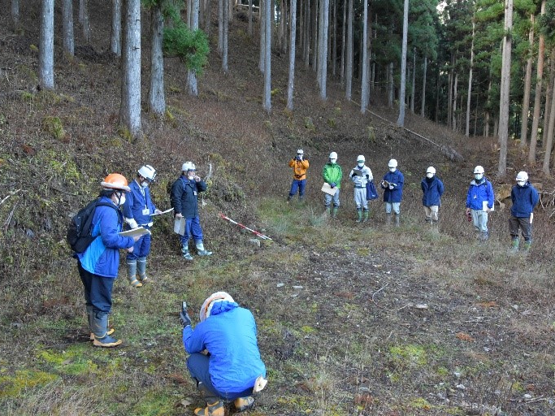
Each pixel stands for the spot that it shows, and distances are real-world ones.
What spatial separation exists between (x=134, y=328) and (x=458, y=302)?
5025 millimetres

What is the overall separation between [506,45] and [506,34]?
0.45 metres

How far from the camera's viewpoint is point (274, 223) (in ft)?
41.3

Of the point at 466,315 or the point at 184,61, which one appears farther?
the point at 184,61

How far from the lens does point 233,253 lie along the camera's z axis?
10126 mm

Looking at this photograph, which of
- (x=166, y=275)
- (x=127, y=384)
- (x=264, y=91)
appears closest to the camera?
(x=127, y=384)

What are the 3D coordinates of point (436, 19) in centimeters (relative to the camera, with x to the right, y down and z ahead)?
(1647, -1954, 5058)

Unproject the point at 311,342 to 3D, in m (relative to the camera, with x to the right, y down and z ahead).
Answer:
(0.43, 1.69, 6.17)

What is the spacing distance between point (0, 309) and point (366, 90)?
2911 cm

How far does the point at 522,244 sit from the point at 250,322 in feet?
32.1

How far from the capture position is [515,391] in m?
5.23

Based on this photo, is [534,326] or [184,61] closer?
[534,326]

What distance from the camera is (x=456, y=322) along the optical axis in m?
7.13

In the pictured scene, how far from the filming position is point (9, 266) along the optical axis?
7108mm

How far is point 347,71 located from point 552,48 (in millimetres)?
13264

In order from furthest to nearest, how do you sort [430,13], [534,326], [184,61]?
[430,13] > [184,61] > [534,326]

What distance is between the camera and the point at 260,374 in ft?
13.9

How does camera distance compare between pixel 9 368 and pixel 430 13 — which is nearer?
pixel 9 368

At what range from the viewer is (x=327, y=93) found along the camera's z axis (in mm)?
34478

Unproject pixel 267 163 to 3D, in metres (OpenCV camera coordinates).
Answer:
(-0.37, -1.69, 18.73)

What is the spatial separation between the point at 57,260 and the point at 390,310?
205 inches

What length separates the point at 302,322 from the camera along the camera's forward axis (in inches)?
268

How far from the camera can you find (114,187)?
5618 millimetres
